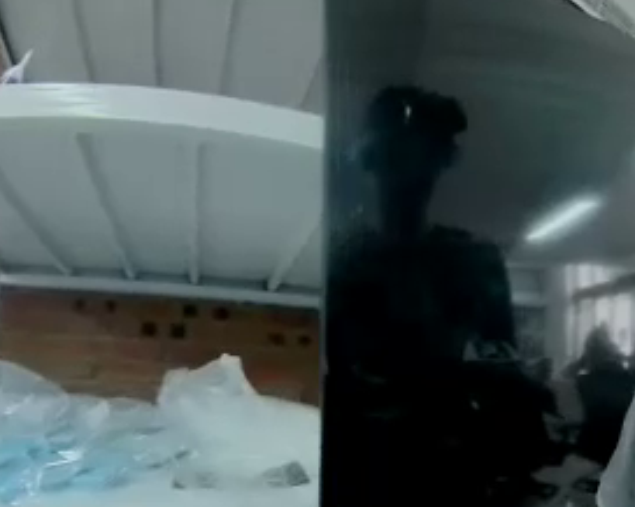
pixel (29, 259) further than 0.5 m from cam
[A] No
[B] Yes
[B]

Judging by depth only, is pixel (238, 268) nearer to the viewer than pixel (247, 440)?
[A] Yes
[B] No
[B]

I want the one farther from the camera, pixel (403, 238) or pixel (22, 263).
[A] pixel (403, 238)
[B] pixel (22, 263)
[B]

